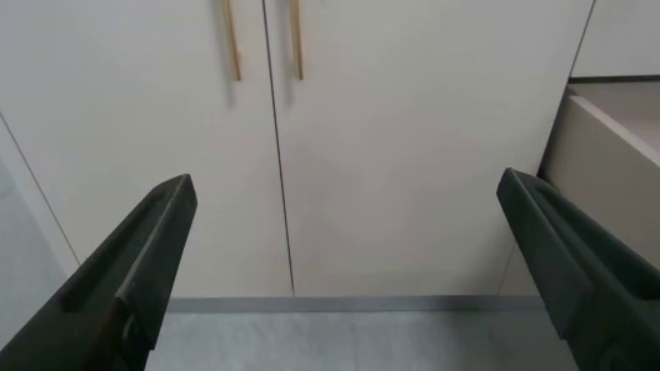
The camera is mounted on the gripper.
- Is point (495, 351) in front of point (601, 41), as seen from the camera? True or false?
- False
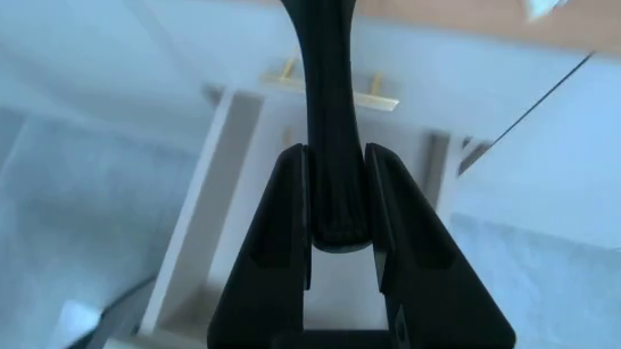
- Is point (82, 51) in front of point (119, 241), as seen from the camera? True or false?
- True
